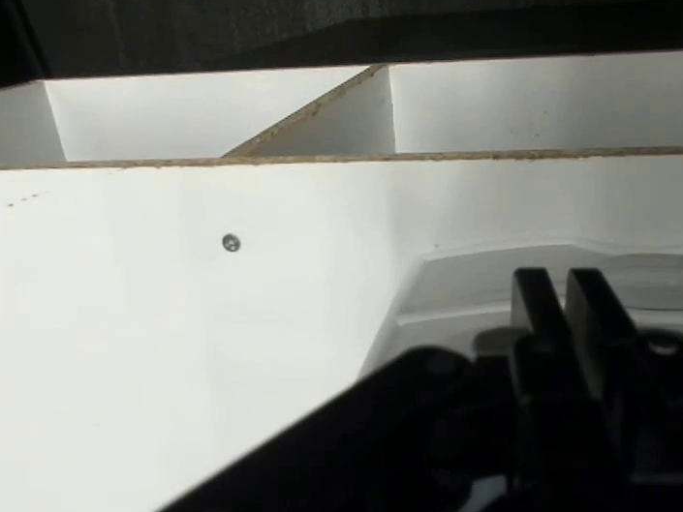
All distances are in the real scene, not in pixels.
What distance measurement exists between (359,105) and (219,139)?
0.175m

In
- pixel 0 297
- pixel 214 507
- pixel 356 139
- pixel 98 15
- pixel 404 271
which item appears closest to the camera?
pixel 214 507

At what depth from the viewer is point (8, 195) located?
320mm

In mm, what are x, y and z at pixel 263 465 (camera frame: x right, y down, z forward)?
(-10, 28, 96)

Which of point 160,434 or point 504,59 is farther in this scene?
point 504,59

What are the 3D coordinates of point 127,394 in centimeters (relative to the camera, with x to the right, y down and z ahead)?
(-9.9, 6.5, 34.9)

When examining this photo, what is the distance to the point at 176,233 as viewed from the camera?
0.306 metres

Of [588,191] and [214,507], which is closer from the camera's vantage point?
[214,507]

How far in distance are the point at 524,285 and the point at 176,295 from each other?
0.200 metres

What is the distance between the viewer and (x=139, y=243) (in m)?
0.313

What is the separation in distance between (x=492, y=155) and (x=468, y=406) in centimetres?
16.3

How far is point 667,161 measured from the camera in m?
0.240

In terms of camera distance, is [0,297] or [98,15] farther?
[98,15]

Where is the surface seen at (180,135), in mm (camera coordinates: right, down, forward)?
(-131, -100, 616)

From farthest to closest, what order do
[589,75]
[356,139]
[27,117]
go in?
1. [27,117]
2. [589,75]
3. [356,139]

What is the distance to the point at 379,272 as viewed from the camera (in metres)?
0.289

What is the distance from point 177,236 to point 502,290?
0.472ft

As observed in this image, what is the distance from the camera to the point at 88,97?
0.629 metres

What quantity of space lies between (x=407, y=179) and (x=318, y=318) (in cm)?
7.4

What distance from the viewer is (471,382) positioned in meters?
0.118

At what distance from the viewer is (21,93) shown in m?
0.616

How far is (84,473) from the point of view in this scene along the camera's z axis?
37.8 cm

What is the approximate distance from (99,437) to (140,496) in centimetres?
3.8
